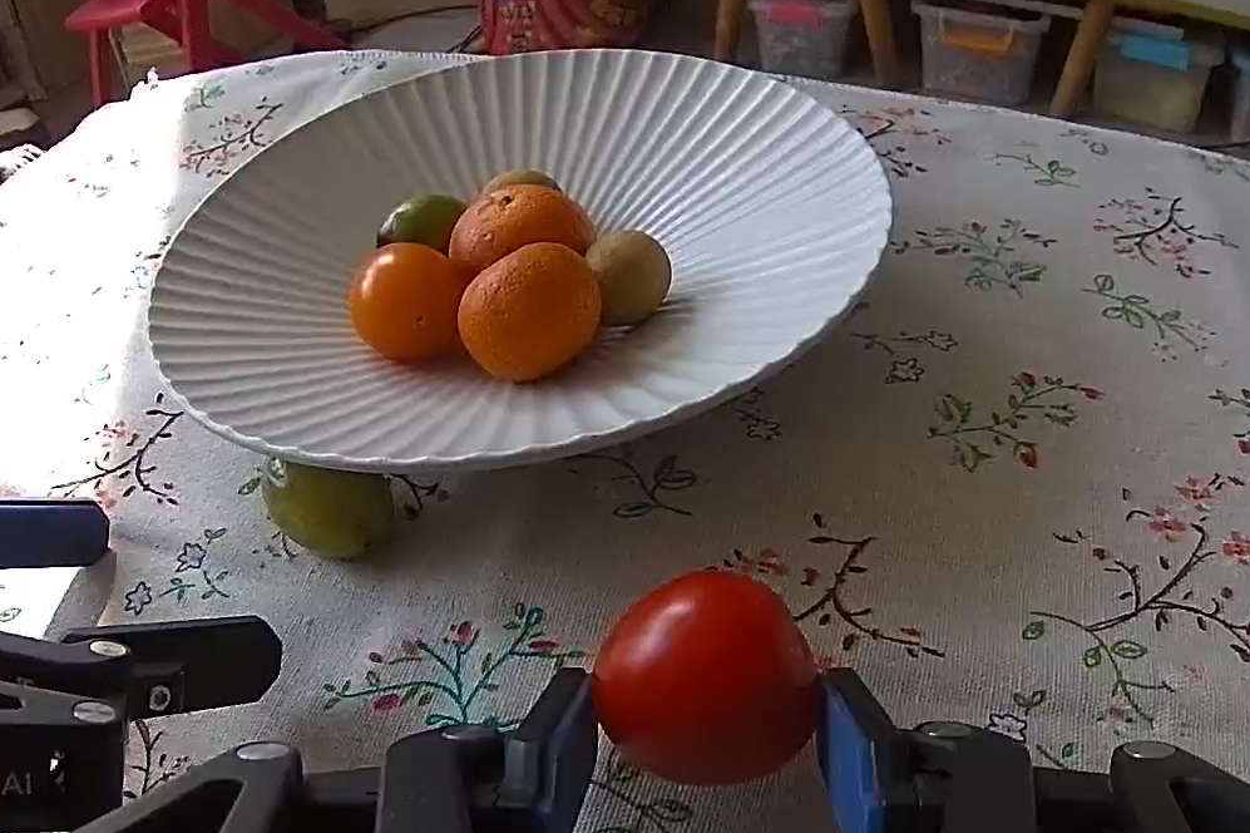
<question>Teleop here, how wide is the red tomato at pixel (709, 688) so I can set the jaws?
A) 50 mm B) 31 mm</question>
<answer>B</answer>
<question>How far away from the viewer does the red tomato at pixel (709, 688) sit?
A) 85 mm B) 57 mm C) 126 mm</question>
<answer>C</answer>
